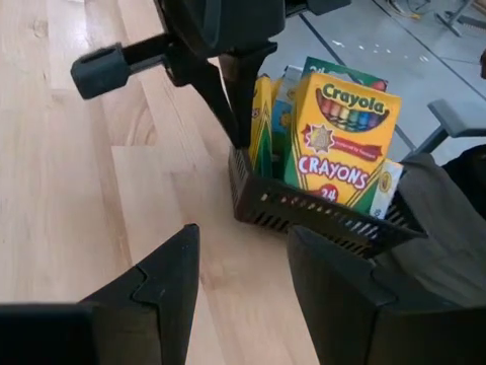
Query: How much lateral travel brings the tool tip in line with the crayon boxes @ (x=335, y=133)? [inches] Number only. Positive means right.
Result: +3.0
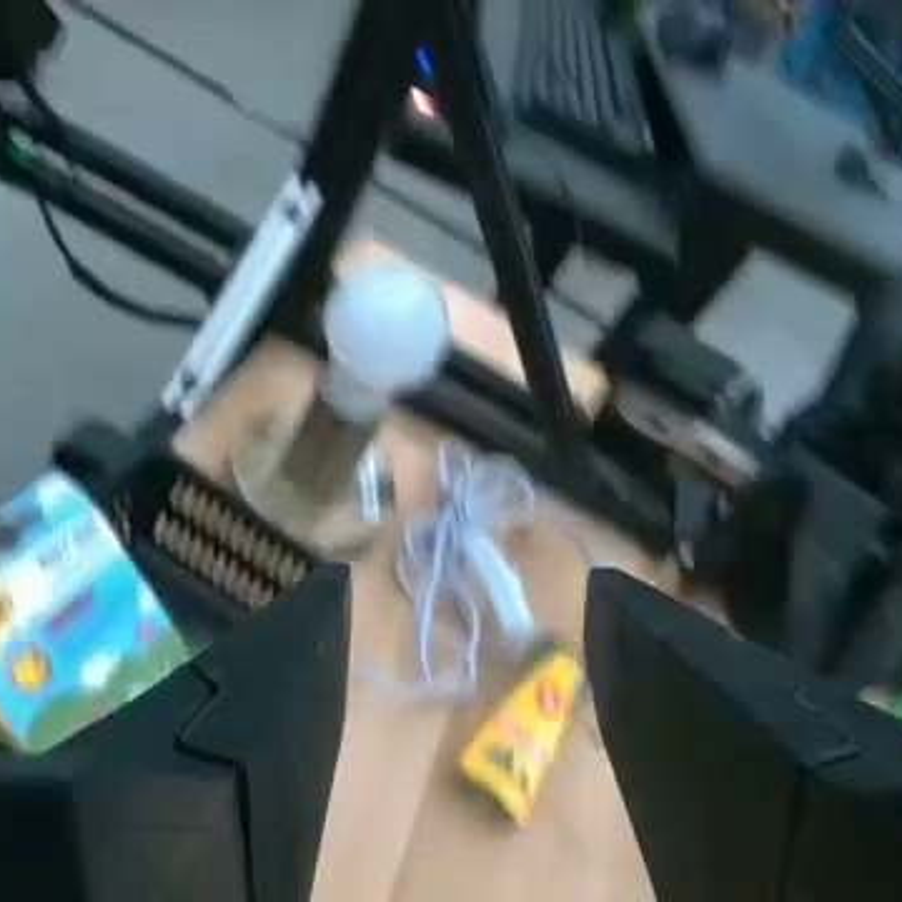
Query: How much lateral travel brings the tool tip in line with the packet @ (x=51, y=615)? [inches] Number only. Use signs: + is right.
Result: -5.3
